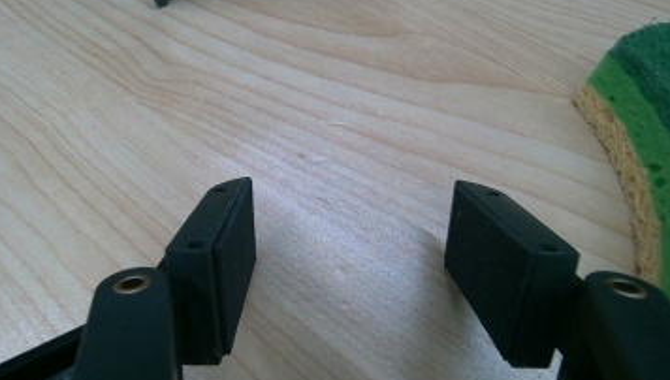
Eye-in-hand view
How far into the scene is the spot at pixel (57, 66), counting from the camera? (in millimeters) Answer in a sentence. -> The spot at pixel (57, 66) sits 140mm from the camera.
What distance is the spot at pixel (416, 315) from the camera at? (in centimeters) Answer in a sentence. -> The range from the camera to the spot at pixel (416, 315) is 10.3cm.
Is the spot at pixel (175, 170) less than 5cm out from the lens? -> No.
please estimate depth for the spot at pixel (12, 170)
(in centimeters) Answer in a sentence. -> The spot at pixel (12, 170) sits 11.9cm from the camera.
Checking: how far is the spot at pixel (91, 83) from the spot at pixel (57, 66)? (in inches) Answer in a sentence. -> The straight-line distance between the spot at pixel (91, 83) and the spot at pixel (57, 66) is 0.6in.
